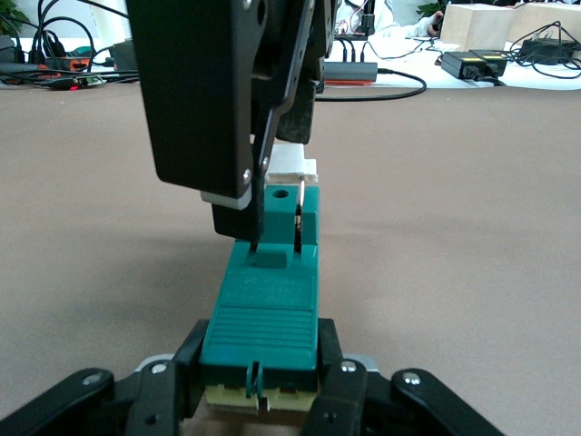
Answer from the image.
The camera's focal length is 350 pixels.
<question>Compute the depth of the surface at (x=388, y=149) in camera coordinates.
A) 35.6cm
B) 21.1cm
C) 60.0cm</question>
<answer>A</answer>
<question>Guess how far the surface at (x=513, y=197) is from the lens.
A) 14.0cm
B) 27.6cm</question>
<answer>B</answer>
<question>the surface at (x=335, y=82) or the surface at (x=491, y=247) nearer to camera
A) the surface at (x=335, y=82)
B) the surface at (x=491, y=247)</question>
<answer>B</answer>
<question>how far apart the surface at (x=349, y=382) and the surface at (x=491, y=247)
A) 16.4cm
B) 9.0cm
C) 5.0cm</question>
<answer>A</answer>
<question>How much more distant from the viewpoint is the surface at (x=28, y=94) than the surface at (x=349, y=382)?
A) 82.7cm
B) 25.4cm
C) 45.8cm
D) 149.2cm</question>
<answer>C</answer>
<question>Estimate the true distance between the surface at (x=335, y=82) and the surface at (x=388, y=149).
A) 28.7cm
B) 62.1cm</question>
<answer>A</answer>
